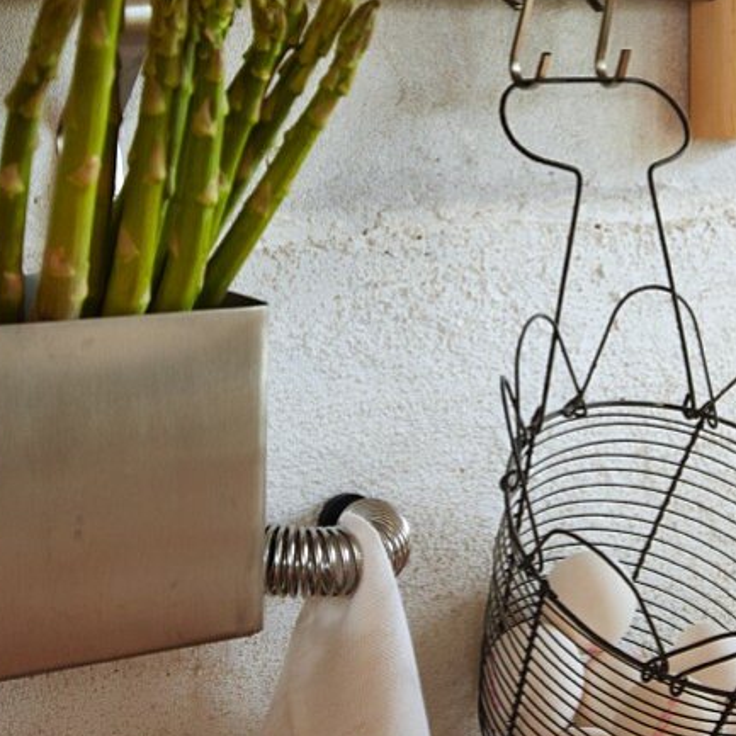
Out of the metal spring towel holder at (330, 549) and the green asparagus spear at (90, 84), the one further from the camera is the metal spring towel holder.
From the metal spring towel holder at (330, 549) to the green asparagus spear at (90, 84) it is 24.3 cm.
